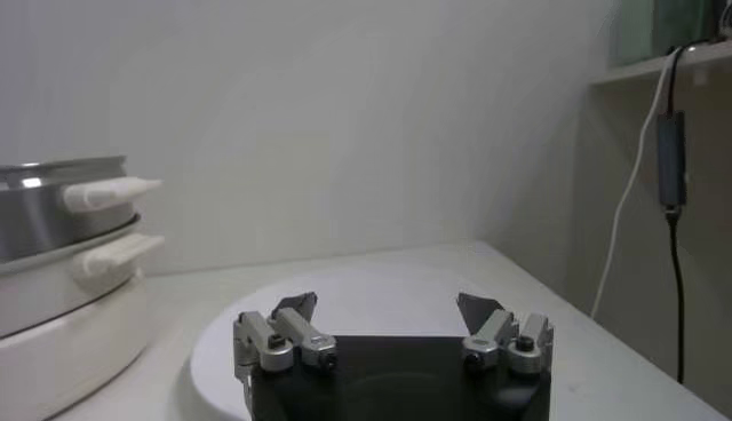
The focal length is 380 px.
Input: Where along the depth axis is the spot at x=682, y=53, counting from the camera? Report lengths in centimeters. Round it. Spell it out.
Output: fifty-one centimetres
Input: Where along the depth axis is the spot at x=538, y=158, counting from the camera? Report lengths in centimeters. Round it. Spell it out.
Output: seventy-one centimetres
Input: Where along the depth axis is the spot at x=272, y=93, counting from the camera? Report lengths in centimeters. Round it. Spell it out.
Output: sixty-four centimetres
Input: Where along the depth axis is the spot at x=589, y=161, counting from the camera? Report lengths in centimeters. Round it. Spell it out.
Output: seventy-three centimetres
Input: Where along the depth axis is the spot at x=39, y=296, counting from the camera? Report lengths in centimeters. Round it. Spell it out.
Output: thirty-two centimetres
